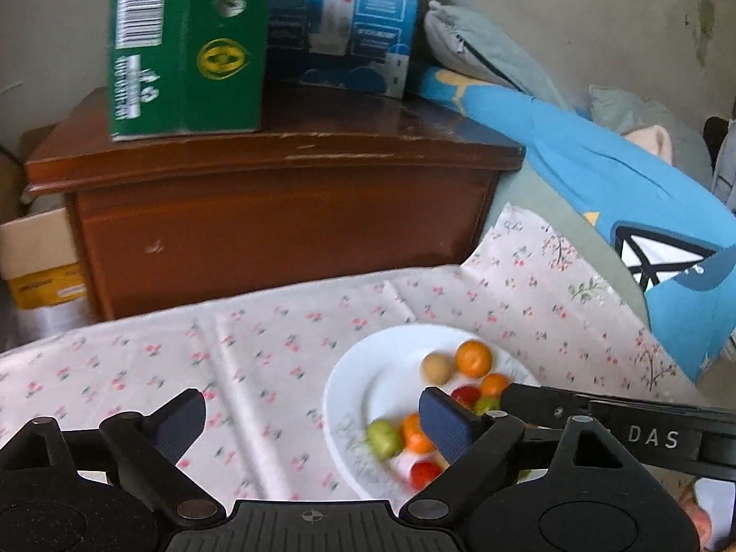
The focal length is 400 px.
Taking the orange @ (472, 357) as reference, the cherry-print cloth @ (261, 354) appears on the left side in the photo.
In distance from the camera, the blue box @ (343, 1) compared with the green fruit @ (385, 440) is farther.
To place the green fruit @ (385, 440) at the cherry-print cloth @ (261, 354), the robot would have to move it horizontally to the left in the image.
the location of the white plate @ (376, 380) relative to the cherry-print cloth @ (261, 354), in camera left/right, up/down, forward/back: 9.7 cm to the right, 2.0 cm down and 1.7 cm back
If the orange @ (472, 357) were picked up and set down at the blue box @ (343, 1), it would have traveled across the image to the left.
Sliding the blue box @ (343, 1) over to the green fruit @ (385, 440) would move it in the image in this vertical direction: down.
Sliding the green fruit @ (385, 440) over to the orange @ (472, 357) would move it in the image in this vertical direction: up.
